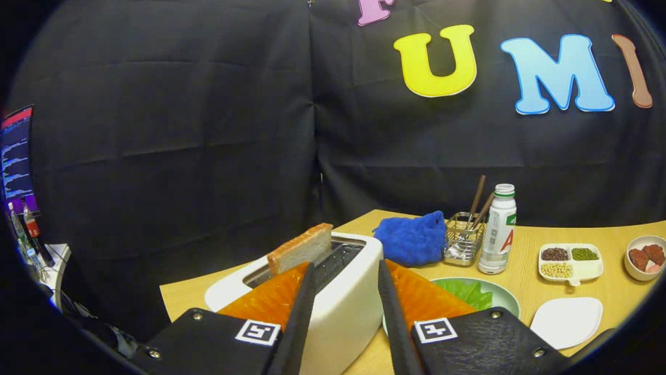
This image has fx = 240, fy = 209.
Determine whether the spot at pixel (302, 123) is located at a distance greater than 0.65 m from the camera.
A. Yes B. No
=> A
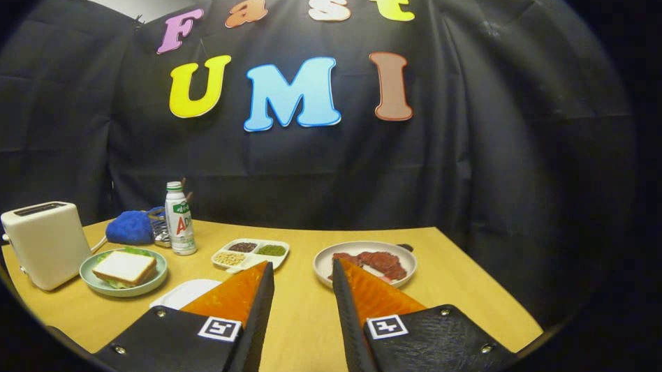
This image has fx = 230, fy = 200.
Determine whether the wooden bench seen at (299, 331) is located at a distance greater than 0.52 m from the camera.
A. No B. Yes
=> A
